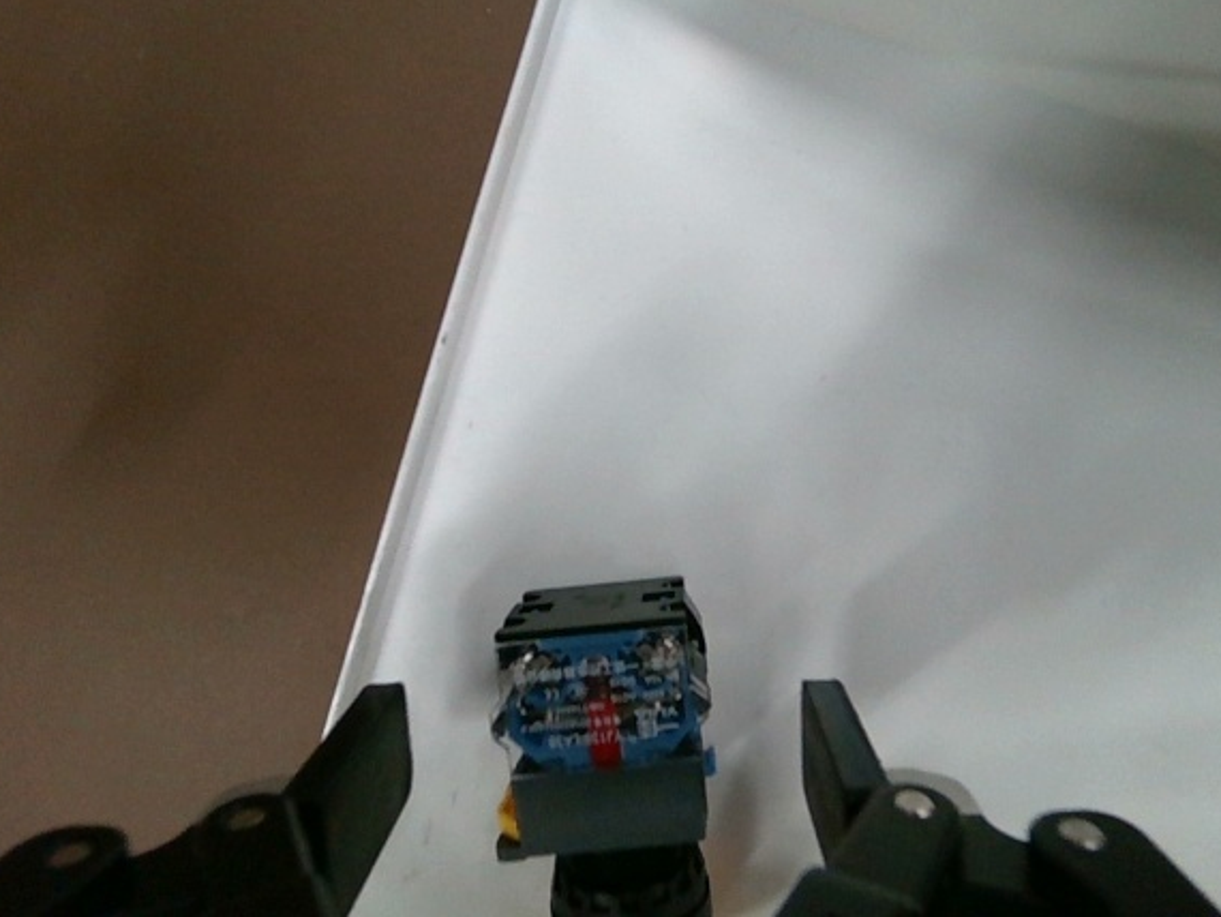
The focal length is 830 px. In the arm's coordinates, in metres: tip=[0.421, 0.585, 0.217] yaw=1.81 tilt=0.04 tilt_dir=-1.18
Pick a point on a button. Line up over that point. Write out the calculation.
Button: at (600, 699)
Where the gripper would land: (603, 707)
Error right in the picture ≈ 0.002 m
Error up in the picture ≈ 0.013 m
Picture right, in the arm's axes = (cos(yaw), sin(yaw)) = (cos(1.81), sin(1.81)) = (-0.237, 0.972)
Picture up, in the arm's axes = (-sin(yaw), cos(yaw)) = (-0.972, -0.237)
Move = error right · picture right + error up · picture up = 0.002 · (-0.237, 0.972) + 0.013 · (-0.972, -0.237) = (-0.013, -0.001) m
Goal = tip + move = (0.421, 0.585) + (-0.013, -0.001) = (0.408, 0.584) m
Distance to move = √((-0.013)² + (-0.001)²) = 0.013 m
Lined up to begin with (within 0.02 m)? 0.013 < 0.02, so yes
